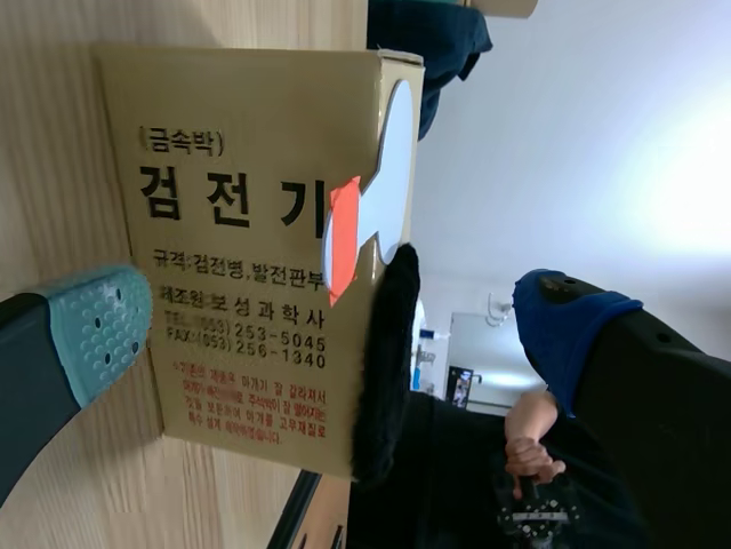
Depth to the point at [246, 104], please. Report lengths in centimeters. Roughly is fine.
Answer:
The point at [246, 104] sits about 15 centimeters away.
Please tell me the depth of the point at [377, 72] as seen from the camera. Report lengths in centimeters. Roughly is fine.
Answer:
It's roughly 13 centimeters from the lens.
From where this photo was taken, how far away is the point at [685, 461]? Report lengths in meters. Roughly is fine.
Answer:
Roughly 0.07 meters.
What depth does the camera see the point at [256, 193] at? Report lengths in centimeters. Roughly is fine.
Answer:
It's 16 centimeters away.
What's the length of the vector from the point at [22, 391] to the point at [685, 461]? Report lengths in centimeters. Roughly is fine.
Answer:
approx 11 centimeters
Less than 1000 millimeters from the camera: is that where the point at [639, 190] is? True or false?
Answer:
False.
